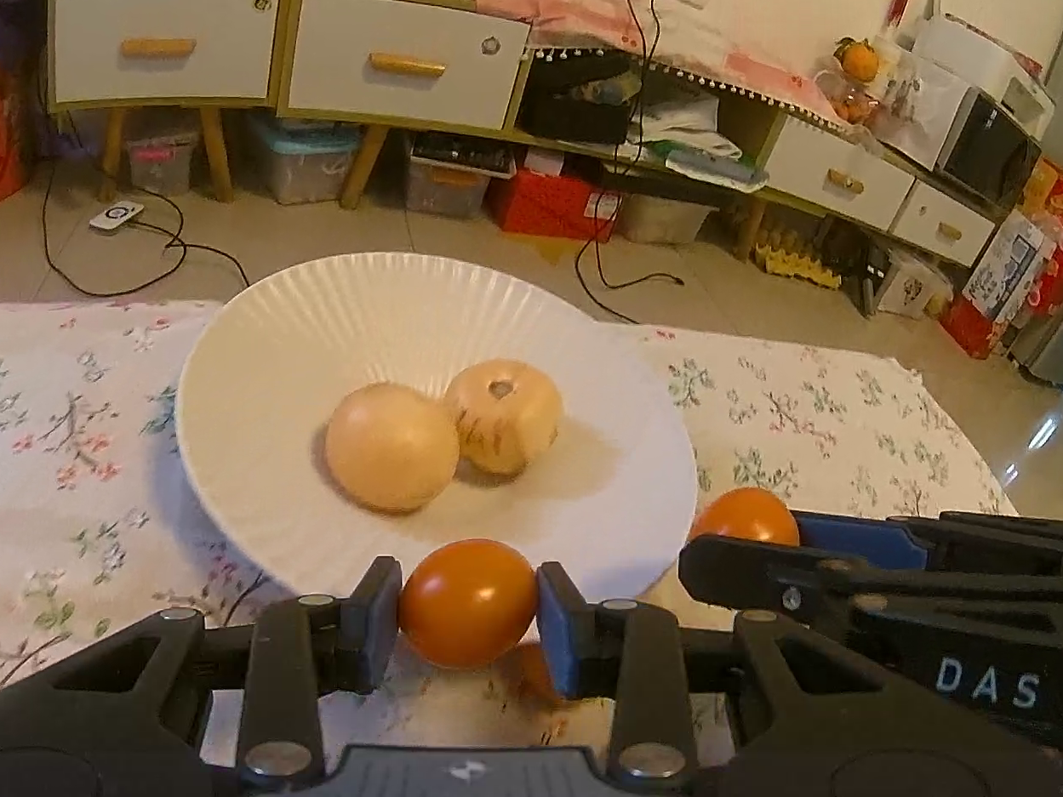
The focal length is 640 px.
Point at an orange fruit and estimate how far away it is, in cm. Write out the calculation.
Pixel: (467, 599)
Endpoints: (409, 644), (529, 562)
Apparent size = √((529 - 409)² + (644 - 562)²) = 145 px
True size ≈ 3.3 cm
Depth = focal length · true size / apparent size = 640 · 3.3 / 145 = 14.6 cm
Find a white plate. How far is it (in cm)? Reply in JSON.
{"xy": [282, 356], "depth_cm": 26.1}
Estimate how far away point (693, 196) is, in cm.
114.3
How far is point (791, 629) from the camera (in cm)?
8.8
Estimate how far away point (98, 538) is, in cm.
20.2
